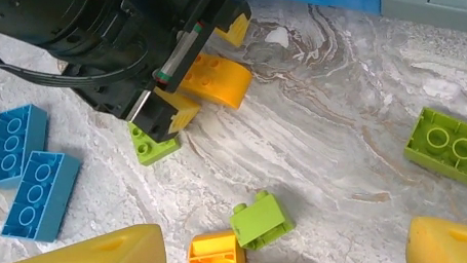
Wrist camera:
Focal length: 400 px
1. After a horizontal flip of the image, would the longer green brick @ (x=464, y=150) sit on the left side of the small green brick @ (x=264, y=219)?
yes
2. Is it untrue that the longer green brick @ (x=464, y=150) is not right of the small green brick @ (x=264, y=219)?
yes
